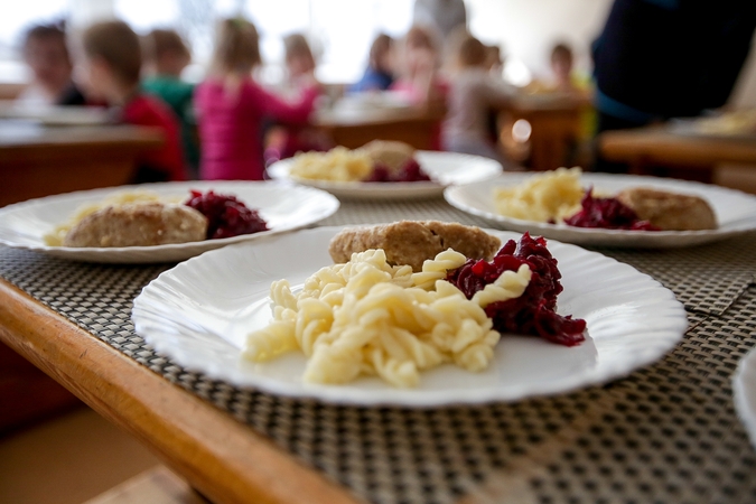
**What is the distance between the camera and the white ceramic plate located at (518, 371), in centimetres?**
34.0 centimetres.

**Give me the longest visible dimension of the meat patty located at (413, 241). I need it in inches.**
3.3 inches.

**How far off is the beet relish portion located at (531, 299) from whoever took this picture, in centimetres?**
37.1 centimetres.

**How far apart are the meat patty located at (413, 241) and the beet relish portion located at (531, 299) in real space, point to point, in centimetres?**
7.8 centimetres.

